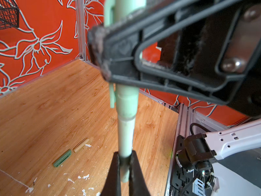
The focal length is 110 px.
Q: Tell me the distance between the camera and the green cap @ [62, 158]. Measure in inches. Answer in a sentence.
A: Its depth is about 13.4 inches.
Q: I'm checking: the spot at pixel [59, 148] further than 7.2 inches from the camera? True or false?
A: True
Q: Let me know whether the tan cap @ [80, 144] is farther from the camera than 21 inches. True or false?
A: False
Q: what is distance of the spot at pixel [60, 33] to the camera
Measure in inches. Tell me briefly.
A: About 22.5 inches from the camera.
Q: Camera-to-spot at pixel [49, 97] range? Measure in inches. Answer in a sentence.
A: I'd say 18.7 inches.
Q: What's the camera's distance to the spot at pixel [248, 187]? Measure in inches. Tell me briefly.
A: Around 17.8 inches.
